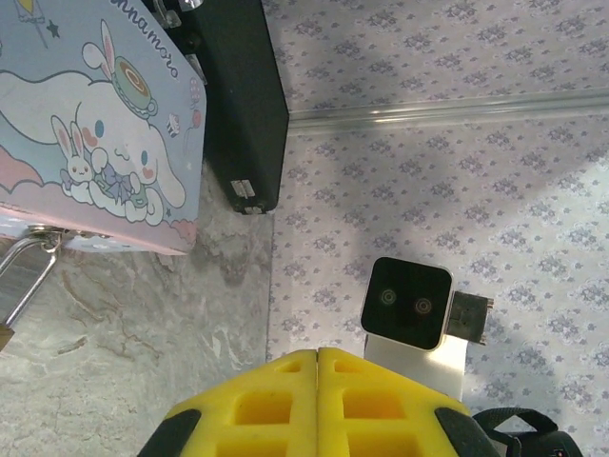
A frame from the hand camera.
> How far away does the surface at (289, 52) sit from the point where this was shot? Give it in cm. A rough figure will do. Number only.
72
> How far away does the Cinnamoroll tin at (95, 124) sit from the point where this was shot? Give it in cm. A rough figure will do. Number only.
16
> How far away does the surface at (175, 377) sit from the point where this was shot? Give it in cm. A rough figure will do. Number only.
37
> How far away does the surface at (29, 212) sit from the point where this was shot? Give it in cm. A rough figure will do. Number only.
13
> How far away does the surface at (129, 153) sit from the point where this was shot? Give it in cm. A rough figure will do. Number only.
19
